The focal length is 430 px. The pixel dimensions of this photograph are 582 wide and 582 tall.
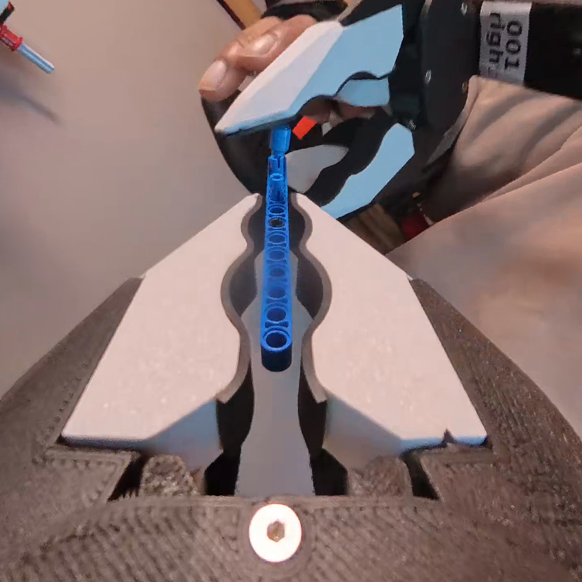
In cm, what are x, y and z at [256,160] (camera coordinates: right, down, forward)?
(-2.9, -10.6, 33.0)

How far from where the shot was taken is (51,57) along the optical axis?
0.208 m

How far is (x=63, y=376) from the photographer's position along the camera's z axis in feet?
0.245

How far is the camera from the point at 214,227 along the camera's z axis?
0.367 ft

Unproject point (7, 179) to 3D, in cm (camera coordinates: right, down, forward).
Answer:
(-10.8, -4.4, 15.6)

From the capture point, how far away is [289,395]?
251 millimetres

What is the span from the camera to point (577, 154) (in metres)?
0.324

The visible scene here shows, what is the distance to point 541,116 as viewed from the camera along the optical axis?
13.81 inches

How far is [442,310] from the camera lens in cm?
9.0

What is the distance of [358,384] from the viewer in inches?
2.96

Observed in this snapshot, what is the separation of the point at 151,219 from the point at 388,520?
19.5cm

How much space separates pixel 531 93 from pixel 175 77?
300mm

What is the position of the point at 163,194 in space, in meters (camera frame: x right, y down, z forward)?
(-0.074, -0.057, 0.238)

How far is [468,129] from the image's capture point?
1.259 ft
